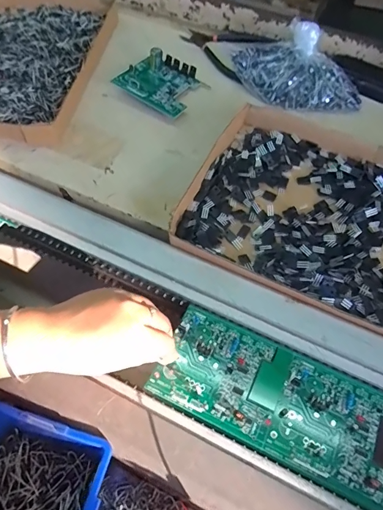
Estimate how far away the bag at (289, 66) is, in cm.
52.9
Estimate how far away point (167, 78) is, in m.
0.527
